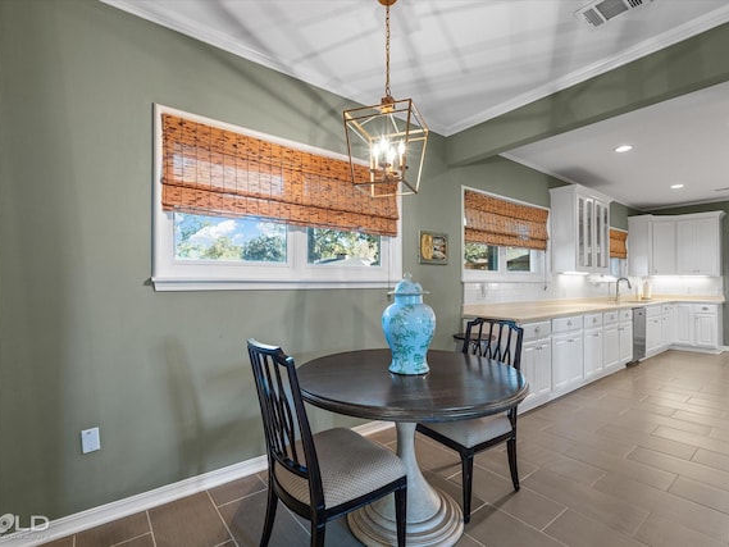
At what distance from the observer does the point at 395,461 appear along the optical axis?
1.52 m

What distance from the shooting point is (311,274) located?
8.88 ft

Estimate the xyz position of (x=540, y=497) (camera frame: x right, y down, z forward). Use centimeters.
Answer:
(98, 124, 204)

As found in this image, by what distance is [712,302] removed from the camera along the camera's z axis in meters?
5.99

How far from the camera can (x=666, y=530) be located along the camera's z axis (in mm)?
1756

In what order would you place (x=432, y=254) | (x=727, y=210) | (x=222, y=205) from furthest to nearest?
(x=727, y=210), (x=432, y=254), (x=222, y=205)

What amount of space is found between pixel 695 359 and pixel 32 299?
770 centimetres

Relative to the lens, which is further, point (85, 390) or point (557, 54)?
point (557, 54)

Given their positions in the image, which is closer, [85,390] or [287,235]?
[85,390]

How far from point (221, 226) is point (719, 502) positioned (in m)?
3.24

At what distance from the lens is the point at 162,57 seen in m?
2.08

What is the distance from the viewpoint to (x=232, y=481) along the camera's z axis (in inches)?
89.0

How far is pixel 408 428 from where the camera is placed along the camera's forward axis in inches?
71.6

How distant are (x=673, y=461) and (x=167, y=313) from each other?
3.33 m

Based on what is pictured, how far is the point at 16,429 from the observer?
5.58ft

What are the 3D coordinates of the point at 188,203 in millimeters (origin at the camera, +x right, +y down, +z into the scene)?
(-988, -398, 2114)

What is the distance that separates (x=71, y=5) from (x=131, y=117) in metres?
0.54

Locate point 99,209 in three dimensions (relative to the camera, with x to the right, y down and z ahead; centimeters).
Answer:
(-133, -32, 189)

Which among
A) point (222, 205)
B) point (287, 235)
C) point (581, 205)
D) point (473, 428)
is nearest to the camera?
point (473, 428)

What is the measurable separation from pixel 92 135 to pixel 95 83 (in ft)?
0.85

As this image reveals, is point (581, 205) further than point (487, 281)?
Yes

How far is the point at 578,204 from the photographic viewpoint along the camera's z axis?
185 inches

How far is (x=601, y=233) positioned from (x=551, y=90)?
10.9 ft
